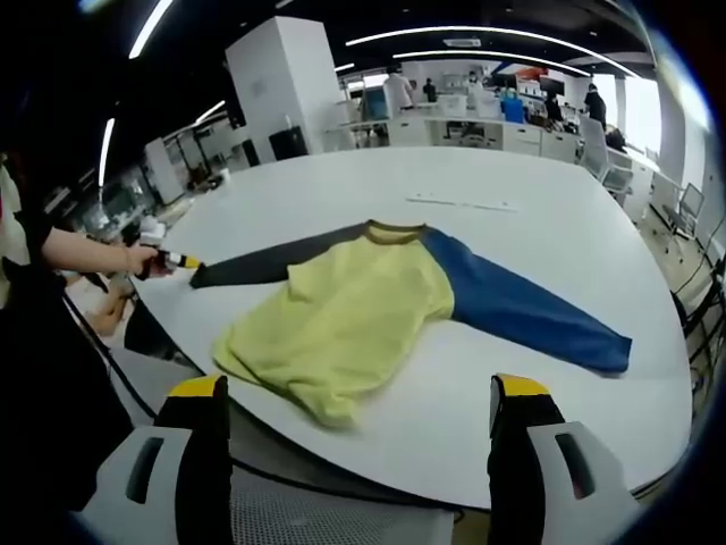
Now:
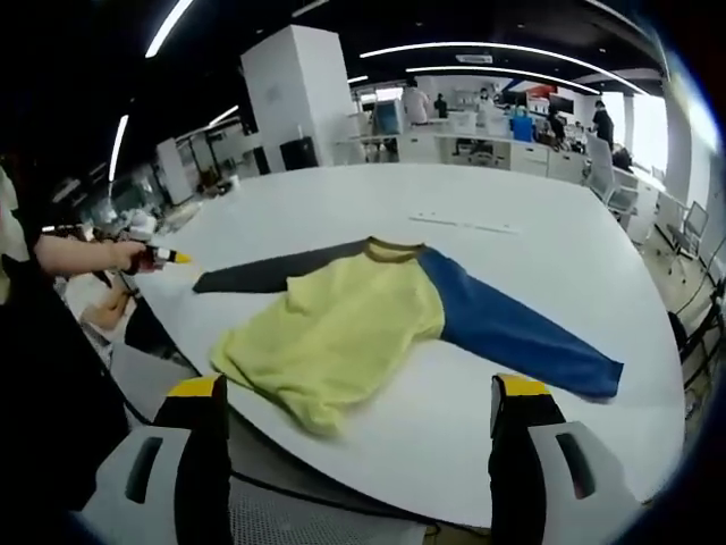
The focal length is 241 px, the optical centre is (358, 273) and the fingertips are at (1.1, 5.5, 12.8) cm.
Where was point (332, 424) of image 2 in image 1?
[347, 416]
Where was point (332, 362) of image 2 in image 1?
[341, 350]
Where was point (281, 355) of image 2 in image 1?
[287, 346]
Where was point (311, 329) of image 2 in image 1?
[315, 317]
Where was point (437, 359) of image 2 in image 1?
[449, 340]
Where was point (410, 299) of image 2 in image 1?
[416, 280]
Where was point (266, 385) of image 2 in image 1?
[273, 379]
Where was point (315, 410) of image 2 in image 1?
[328, 401]
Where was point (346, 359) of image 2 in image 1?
[355, 345]
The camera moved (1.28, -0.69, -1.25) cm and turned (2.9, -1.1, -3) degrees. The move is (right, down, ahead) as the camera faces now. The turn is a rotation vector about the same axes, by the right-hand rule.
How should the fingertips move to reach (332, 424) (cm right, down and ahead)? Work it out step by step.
In image 1: (347, 416)
Lens distortion: too large to triangulate
Depth by eye ≈ 22.7 cm
Right of the camera ≈ -2.9 cm
Down from the camera ≈ 16.8 cm
From the fingertips = (right, down, depth) - fingertips = (-2.9, 16.8, 22.7) - (1.1, 5.5, 12.8) = (-4.0, 11.3, 9.9) cm
Between the fingers? no
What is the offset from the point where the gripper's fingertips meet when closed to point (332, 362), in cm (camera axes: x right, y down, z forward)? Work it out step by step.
In image 1: (341, 350)
Lens distortion: small
With the camera's turn undone = (341, 350) rotated by (-2.9, 1.1, 3) degrees = (341, 363)
Parallax in x = 341 - 332 = 9 px, too small to triangulate
Depth by eye ≈ 30.1 cm
Right of the camera ≈ -3.4 cm
Down from the camera ≈ 11.8 cm
From the fingertips = (right, down, depth) - fingertips = (-3.4, 11.8, 30.1) - (1.1, 5.5, 12.8) = (-4.5, 6.3, 17.3) cm
Between the fingers? no
